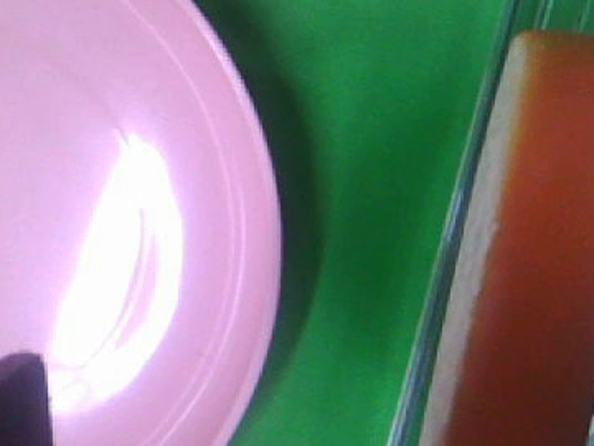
The up/down move of the end effector in its own frame that lines it up with the bread slice at (555, 213) is 3 centimetres up.
To be level with the round pink plate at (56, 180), the gripper must still advance 13 centimetres.
The bread slice at (555, 213) lies at roughly 12 centimetres from the camera.
